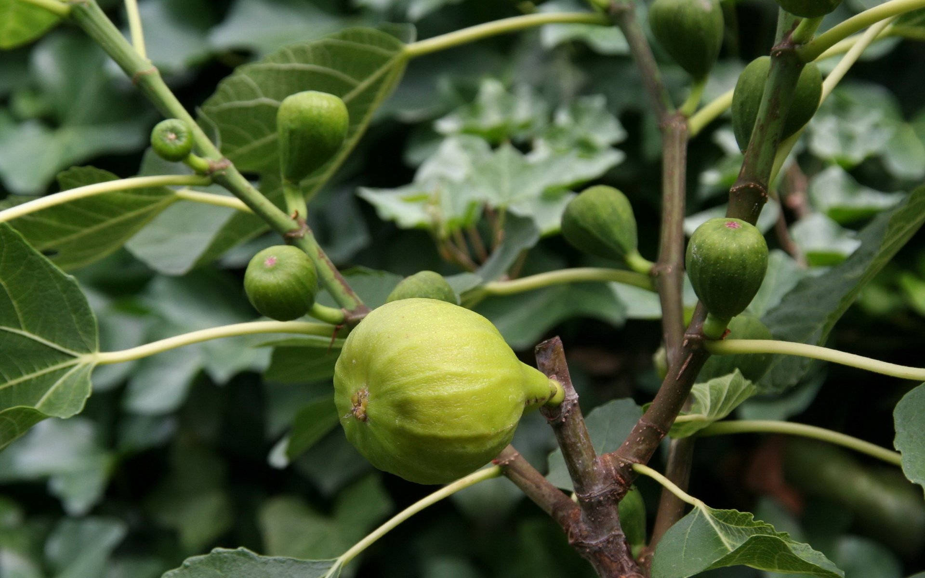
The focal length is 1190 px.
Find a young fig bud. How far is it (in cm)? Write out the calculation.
Position in the image: (725, 269)
Edges: (717, 338), (732, 218)
Size in pixels = sqrt((732 - 717)^2 + (338 - 218)^2) = 121 px
True size ≈ 3.4 cm
Distance = focal length * true size / size in pixels = 1190 * 3.4 / 121 = 33.4 cm
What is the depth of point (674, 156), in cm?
44.2
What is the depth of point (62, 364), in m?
0.41
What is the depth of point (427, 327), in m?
0.33
